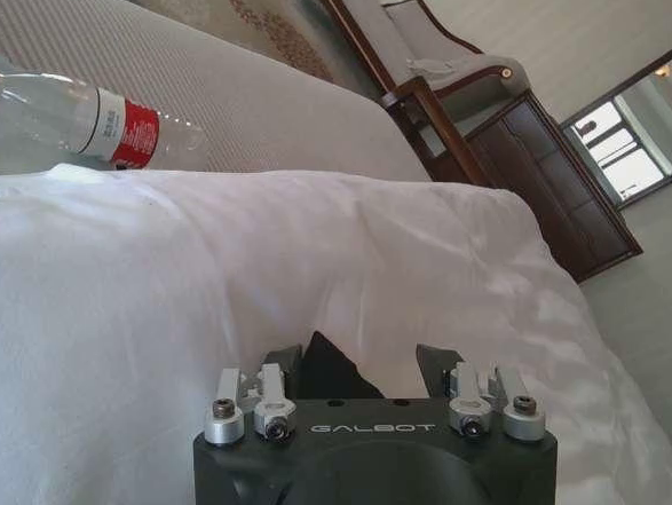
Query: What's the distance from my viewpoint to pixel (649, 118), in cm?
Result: I'd estimate 281.5 cm.
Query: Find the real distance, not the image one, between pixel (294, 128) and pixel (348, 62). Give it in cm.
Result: Somewhere around 260.8 cm.
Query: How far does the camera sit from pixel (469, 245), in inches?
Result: Close to 22.9 in.
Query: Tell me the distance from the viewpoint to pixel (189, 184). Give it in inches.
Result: I'd say 8.5 in.
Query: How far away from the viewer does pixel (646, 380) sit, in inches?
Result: About 118.9 in.
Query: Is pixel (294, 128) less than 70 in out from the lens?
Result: Yep
